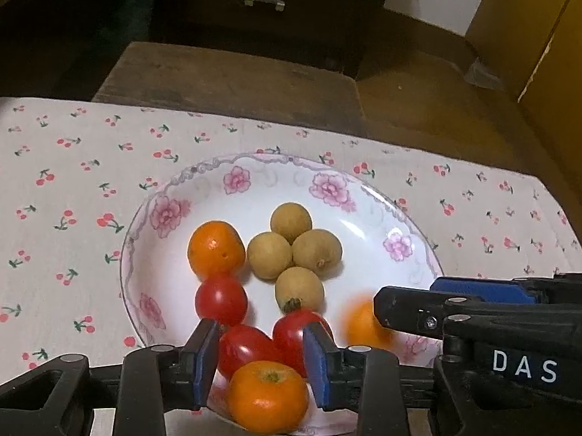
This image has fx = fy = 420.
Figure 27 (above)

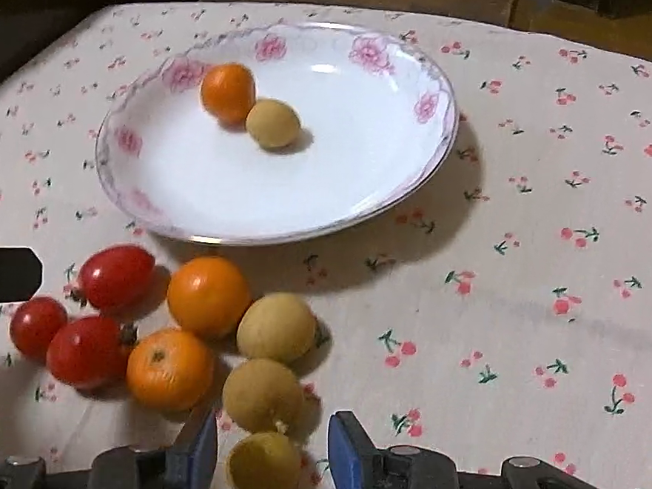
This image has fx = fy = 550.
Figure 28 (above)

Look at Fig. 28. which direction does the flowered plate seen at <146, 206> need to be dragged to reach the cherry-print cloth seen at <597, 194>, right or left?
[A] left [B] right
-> B
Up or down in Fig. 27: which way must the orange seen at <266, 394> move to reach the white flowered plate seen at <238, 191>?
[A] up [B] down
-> A
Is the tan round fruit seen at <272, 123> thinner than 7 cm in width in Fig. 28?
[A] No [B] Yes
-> B
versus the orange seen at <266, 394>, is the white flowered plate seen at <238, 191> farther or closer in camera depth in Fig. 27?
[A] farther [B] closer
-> A
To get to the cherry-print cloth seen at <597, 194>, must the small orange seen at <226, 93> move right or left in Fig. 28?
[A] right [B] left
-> A
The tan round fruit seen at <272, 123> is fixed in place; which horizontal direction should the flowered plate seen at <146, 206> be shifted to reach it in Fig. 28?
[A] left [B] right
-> B
